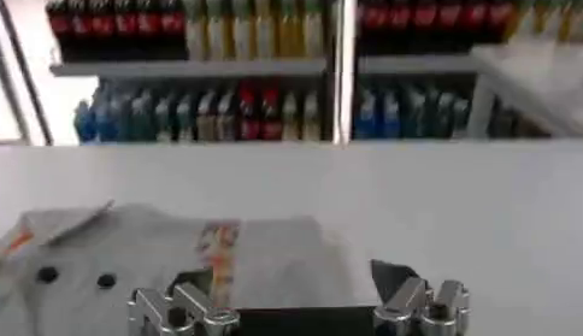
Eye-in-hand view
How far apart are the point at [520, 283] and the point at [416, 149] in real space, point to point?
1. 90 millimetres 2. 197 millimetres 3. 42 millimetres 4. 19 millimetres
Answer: 2
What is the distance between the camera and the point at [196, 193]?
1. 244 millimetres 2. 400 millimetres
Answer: 2
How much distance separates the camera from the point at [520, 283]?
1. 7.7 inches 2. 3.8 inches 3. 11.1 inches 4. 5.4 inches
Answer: 3
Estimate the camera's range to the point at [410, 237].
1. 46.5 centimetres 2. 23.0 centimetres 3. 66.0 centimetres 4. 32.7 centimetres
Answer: 4
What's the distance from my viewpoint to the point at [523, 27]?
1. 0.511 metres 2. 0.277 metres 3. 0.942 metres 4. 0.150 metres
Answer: 3
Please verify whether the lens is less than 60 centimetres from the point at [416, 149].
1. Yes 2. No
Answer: 1
